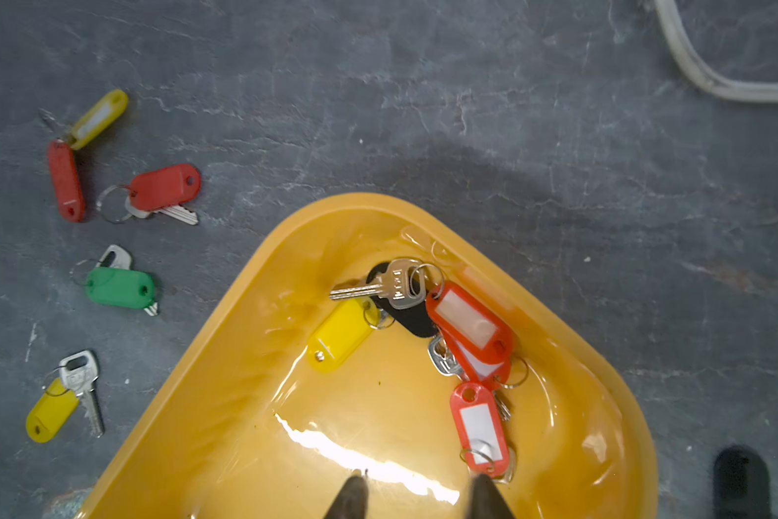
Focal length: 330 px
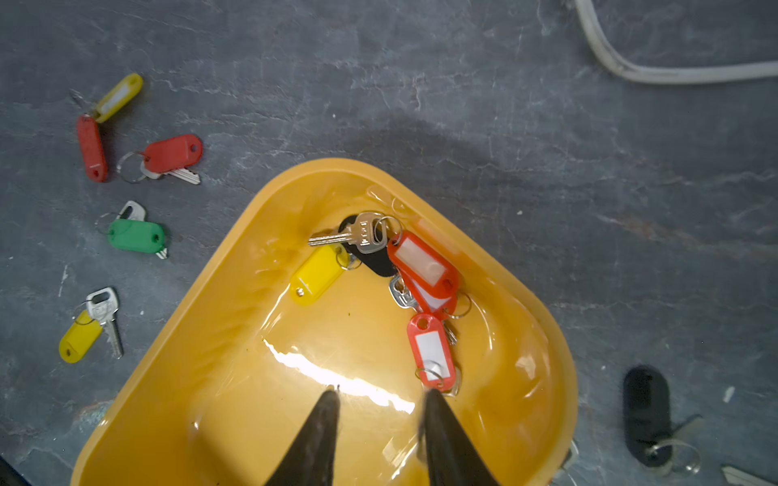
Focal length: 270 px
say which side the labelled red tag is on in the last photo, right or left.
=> left
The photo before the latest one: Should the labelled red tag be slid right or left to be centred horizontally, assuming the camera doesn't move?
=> right
